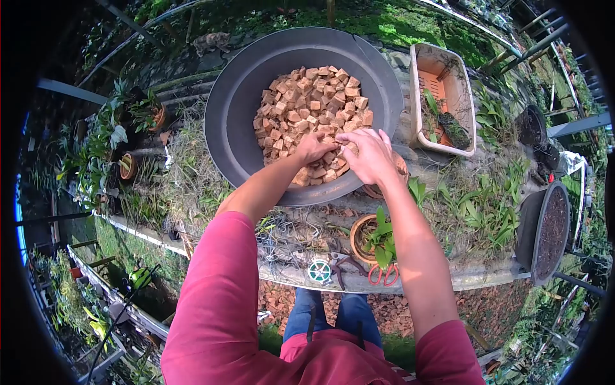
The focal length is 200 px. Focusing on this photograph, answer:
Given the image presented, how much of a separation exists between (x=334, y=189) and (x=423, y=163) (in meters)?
0.46

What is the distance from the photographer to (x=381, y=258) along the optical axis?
1.614ft

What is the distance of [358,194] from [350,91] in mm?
363

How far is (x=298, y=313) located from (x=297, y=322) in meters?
0.07

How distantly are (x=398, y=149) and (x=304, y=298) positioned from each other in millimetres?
702

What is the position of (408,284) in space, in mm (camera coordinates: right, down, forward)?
(151, 148, 284)

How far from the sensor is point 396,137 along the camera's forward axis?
2.300 feet

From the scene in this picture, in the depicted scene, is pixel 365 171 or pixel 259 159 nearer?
pixel 365 171

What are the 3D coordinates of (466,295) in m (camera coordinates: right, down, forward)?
(1.262, 0.838, 1.172)

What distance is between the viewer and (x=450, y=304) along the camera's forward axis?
22.5cm

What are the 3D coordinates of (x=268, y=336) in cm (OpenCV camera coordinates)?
(-41.9, 114.4, 128.8)

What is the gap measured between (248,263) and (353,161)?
0.876 feet

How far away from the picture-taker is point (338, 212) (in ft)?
2.32

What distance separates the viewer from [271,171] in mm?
353

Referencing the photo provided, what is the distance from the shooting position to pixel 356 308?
693mm

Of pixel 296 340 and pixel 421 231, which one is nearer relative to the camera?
pixel 421 231

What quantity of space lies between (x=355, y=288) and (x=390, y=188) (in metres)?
0.52

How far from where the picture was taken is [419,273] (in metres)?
0.27

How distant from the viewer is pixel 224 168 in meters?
0.42

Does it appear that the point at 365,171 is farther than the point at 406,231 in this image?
Yes

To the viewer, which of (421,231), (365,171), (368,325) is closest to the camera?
(421,231)

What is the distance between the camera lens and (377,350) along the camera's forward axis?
1.510 ft

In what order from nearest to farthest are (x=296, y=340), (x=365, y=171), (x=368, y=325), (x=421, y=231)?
(x=421, y=231)
(x=365, y=171)
(x=296, y=340)
(x=368, y=325)
